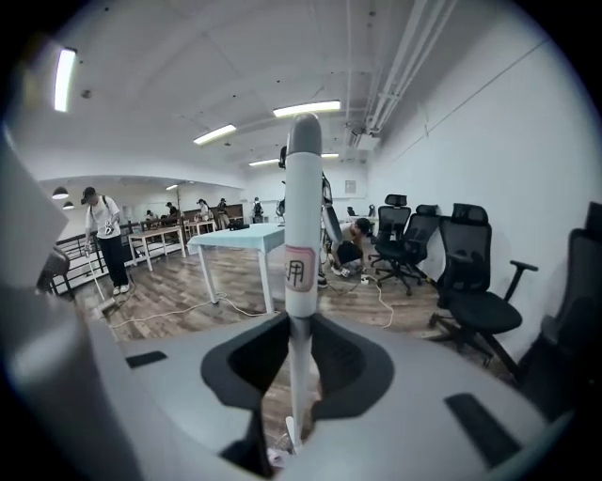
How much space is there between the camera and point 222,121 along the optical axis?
2707 mm

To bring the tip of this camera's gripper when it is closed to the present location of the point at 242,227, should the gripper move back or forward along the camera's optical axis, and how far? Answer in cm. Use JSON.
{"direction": "forward", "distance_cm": 142.8}

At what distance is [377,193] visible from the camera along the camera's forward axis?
4.003 m

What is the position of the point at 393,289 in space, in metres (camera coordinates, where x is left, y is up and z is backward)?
(-1.118, -0.559, -1.521)

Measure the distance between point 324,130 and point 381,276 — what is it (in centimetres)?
425.7

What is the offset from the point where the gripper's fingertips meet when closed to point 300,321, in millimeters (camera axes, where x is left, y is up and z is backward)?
(-6, -6, 7)

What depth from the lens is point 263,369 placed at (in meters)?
0.073

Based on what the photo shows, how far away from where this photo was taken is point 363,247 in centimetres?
340.2

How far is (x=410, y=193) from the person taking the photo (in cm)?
212.5

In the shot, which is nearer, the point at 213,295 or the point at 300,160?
the point at 300,160

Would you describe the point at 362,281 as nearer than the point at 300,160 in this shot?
No

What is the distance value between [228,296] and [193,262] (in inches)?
68.66

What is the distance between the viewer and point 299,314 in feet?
0.321

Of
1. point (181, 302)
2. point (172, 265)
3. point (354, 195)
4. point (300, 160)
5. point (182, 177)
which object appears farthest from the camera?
point (354, 195)

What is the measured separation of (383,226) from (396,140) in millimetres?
2206

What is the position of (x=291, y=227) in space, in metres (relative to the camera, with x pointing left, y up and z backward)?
(0.007, 0.010, -0.087)

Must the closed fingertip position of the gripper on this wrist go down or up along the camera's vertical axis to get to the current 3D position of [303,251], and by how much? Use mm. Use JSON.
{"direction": "up", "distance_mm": 49}

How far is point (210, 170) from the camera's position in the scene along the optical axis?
4.177 metres

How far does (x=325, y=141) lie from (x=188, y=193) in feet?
20.816

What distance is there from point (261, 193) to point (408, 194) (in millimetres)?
5711

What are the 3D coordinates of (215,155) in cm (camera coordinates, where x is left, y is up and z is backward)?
(316.6, 326.1, -423.5)

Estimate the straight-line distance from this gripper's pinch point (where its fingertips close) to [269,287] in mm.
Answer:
1093

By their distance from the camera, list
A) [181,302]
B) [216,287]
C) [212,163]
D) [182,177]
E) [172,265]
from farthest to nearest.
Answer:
[212,163] → [182,177] → [172,265] → [216,287] → [181,302]

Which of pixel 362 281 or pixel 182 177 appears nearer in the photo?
pixel 362 281

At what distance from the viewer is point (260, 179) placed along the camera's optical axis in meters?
6.006

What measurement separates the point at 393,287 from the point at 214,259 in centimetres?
322.2

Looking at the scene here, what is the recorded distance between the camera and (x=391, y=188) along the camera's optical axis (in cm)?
295.1
